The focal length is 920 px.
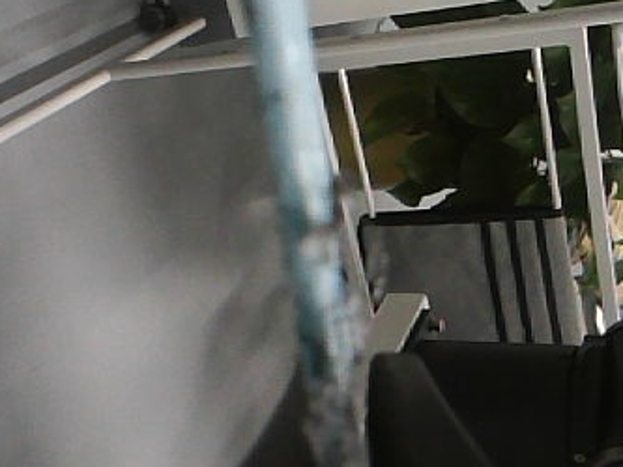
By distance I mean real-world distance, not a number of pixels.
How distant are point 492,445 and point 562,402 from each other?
0.04 metres

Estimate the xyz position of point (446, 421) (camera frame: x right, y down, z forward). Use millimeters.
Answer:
(14, 20, 99)

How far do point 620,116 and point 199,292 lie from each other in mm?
826

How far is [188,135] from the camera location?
1.62m

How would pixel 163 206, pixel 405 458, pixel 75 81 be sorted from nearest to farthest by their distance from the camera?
pixel 405 458, pixel 75 81, pixel 163 206

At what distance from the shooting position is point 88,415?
4.590ft

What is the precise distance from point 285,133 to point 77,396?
1.35 metres

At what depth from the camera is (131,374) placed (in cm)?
149.1

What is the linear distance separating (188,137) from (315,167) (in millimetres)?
1552

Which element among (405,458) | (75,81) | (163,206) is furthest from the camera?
(163,206)

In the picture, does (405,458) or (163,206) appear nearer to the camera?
(405,458)

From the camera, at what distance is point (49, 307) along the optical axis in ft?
4.33

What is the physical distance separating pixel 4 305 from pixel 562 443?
966 millimetres

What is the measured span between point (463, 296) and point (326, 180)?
3.828 ft

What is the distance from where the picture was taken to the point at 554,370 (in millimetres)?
453

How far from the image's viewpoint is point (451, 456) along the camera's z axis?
0.299ft

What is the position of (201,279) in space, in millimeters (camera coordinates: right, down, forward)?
(-197, 81, 1663)

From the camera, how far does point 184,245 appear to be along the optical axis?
1.61 meters

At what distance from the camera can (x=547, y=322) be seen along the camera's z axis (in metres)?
1.21

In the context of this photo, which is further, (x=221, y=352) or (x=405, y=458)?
(x=221, y=352)

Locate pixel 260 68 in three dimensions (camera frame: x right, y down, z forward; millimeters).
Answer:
(-5, -15, 85)

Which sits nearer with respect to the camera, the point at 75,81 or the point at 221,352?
the point at 75,81

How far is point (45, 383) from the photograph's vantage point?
51.94 inches
